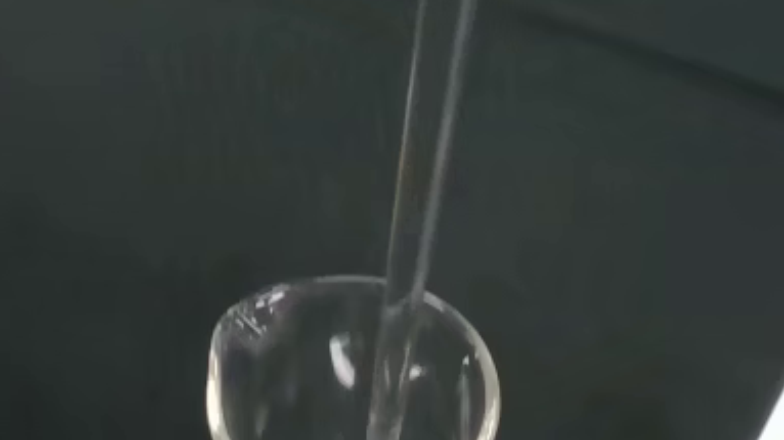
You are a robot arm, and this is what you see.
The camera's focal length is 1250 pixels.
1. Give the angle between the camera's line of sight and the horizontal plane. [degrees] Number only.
49
